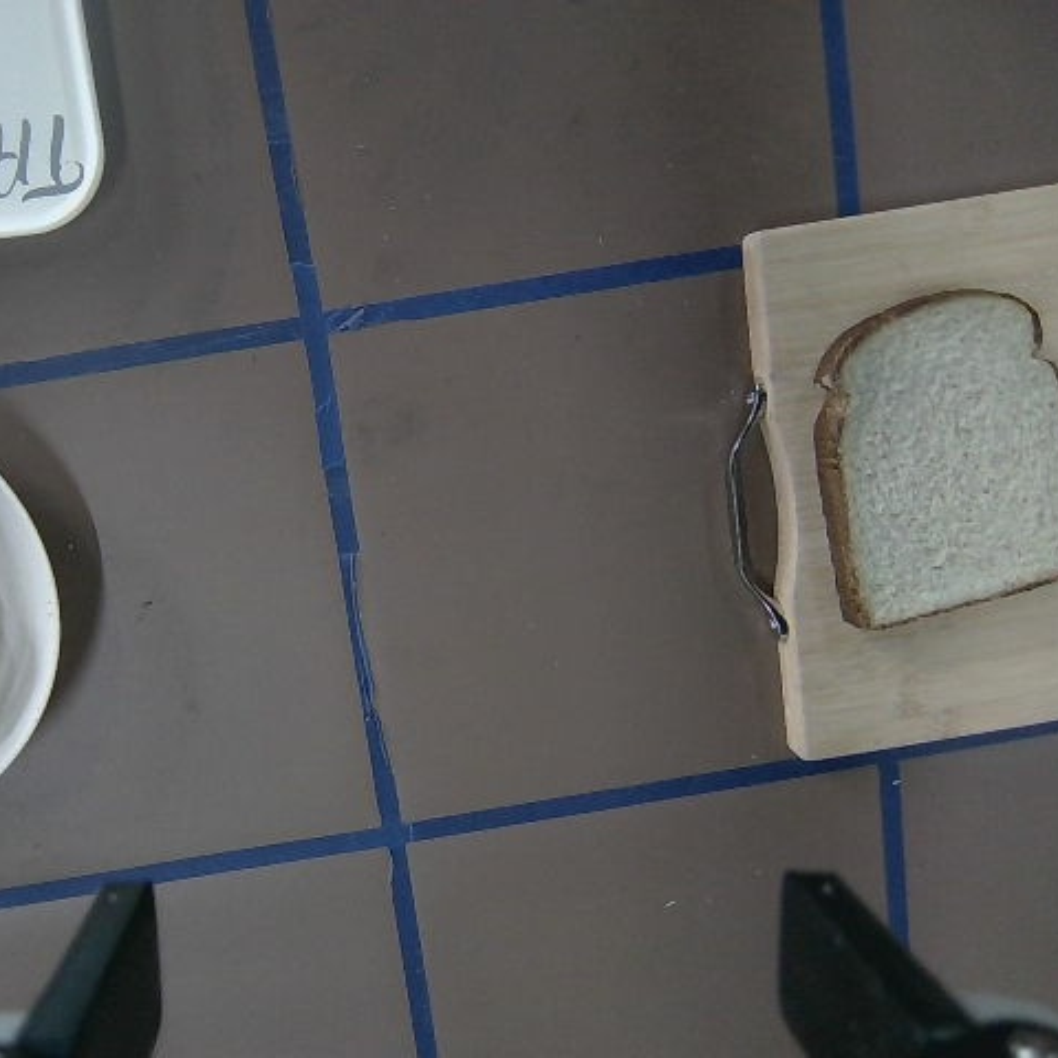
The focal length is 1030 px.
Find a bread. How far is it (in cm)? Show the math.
Position in the image: (946, 483)
Edges: (917, 299), (969, 603)
Size in the image = √((969 - 917)² + (603 - 299)²) = 308 px
Real size ≈ 13.5 cm
Distance from the camera = focal length · real size / size in the image = 1030 · 13.5 / 308 = 45.1 cm
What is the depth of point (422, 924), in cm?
48.9
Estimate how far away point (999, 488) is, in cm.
44.4
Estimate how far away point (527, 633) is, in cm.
46.7
